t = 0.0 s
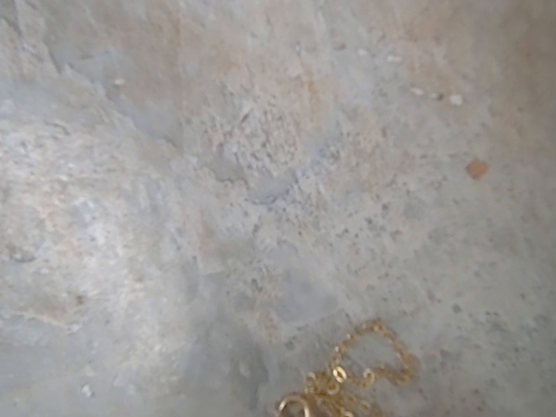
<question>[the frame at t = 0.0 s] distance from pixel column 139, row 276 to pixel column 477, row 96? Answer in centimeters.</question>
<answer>7.1</answer>
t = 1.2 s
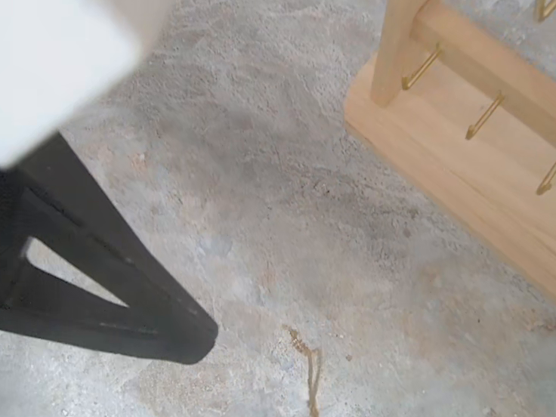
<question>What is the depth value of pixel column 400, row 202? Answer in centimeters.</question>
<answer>33.5</answer>
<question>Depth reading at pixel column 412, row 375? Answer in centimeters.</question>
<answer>30.6</answer>
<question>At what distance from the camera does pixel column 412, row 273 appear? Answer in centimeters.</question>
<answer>32.2</answer>
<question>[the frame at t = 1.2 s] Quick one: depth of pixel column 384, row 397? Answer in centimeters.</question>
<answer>30.5</answer>
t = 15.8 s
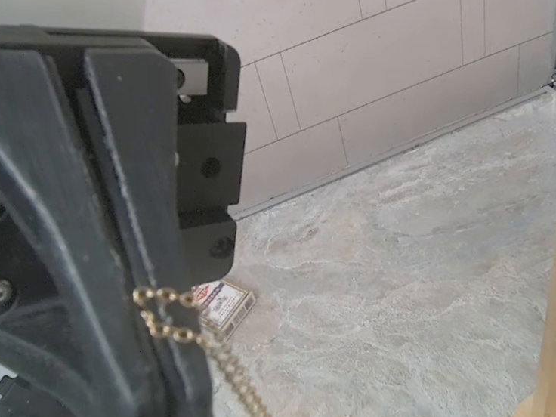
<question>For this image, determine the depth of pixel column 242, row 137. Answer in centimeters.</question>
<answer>16.0</answer>
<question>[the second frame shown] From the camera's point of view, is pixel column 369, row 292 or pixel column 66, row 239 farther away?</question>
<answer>pixel column 369, row 292</answer>
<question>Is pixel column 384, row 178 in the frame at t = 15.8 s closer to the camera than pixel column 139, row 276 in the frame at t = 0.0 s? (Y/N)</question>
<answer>N</answer>
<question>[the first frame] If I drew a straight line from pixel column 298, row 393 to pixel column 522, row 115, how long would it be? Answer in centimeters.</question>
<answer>6.5</answer>
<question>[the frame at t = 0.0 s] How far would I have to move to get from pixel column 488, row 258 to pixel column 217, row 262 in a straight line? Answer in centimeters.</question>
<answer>5.2</answer>
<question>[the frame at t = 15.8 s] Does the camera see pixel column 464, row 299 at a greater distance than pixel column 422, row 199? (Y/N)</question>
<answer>N</answer>
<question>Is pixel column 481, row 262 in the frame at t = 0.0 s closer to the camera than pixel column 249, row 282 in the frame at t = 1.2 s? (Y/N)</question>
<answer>Y</answer>
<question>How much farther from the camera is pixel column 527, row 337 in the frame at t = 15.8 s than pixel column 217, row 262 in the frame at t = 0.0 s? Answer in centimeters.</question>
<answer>40.2</answer>
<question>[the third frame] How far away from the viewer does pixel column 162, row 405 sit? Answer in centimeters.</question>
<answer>7.6</answer>
